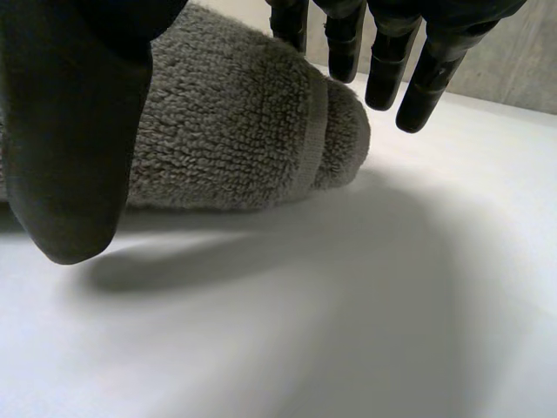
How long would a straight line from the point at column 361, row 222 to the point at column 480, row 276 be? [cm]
7.6 centimetres

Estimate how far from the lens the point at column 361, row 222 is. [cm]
23.2 centimetres

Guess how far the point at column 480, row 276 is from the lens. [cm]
19.3 centimetres

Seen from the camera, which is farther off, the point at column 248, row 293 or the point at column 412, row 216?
the point at column 412, row 216

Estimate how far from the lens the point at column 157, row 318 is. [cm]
16.3 centimetres

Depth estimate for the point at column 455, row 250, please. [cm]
21.1 centimetres

